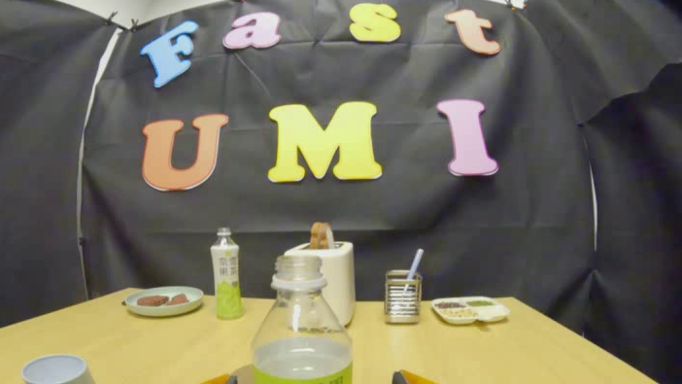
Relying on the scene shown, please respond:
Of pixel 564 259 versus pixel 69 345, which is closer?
pixel 69 345

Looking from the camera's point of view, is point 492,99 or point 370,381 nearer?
point 370,381

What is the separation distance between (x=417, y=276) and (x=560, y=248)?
542 millimetres

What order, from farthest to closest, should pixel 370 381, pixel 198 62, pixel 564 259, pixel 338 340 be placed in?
pixel 198 62 > pixel 564 259 > pixel 370 381 > pixel 338 340

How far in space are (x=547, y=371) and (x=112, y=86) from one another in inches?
65.04

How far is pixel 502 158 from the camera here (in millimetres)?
859

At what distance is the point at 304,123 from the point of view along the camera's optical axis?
0.932 metres

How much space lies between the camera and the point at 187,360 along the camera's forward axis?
36.9cm

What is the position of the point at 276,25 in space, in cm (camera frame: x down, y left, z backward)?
(-74.7, 22.1, -101.5)

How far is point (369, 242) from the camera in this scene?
848 millimetres

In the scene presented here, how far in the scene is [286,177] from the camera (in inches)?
35.44

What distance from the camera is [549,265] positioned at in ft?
2.535

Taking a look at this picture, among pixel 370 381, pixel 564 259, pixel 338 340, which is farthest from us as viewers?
pixel 564 259

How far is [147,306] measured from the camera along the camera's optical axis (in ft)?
2.011

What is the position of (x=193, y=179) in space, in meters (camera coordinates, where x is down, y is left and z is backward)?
(-0.062, 0.456, -0.910)

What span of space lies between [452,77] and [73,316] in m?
1.372

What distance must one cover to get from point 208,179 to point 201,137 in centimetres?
17.1

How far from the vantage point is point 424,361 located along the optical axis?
380 millimetres

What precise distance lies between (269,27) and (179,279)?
1.079 metres

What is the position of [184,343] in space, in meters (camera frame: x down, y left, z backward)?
(0.292, 0.275, -0.433)

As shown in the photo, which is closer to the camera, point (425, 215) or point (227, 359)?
point (227, 359)

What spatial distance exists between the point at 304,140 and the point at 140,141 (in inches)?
23.63

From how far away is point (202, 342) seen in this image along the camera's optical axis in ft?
1.462
